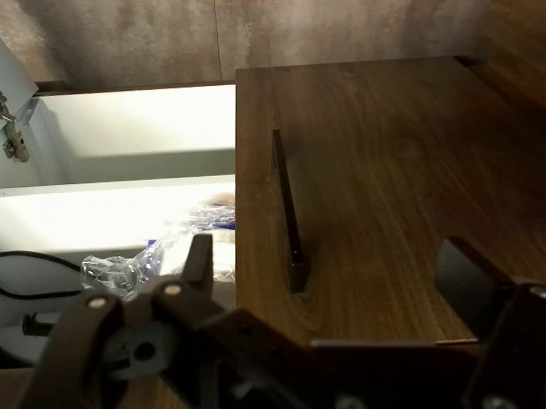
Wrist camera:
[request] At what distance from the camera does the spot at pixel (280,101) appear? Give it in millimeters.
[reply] 627mm
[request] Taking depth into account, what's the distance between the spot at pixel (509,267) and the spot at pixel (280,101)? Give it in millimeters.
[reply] 384mm
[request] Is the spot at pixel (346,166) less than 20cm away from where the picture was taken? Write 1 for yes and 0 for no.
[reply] 0
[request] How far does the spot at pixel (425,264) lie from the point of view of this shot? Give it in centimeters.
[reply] 36.4cm
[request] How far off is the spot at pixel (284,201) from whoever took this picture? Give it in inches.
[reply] 15.0in
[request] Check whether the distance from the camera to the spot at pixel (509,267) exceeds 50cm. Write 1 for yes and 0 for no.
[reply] 0
